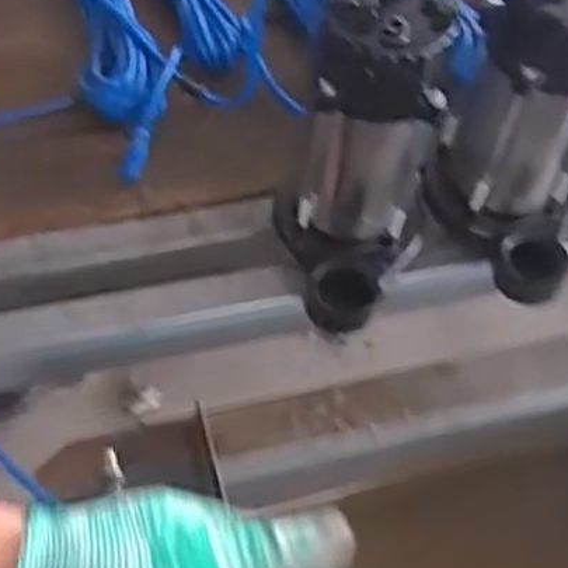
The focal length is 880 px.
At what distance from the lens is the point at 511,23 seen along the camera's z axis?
0.63 meters

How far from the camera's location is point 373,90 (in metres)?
0.57

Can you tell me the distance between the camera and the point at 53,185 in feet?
2.48

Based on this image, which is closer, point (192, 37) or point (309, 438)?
point (309, 438)

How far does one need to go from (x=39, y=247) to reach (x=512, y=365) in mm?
384

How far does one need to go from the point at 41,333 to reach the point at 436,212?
34.9 cm

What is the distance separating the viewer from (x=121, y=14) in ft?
2.58

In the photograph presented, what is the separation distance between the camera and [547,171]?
704 mm

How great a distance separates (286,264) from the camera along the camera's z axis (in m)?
0.72

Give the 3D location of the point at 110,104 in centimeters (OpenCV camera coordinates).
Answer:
(-15.4, -15.9, 76.2)

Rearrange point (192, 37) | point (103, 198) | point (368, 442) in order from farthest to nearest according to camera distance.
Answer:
point (192, 37)
point (103, 198)
point (368, 442)

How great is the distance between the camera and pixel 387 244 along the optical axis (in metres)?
0.71

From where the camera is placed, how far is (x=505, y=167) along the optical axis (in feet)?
2.32

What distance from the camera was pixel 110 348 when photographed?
0.70 meters

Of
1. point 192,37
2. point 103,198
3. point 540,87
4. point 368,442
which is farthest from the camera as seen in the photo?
point 192,37

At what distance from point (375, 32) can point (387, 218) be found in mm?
163

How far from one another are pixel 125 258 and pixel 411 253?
23.3cm

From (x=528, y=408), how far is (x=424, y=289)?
0.12 meters

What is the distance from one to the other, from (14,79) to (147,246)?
0.28 meters

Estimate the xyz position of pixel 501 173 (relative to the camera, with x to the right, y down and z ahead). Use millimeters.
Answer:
(172, -89, 709)

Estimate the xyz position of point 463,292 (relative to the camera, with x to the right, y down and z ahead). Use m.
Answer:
(0.149, 0.005, 0.755)

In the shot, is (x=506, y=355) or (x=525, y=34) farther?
(x=506, y=355)

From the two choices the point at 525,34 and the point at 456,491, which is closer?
the point at 525,34
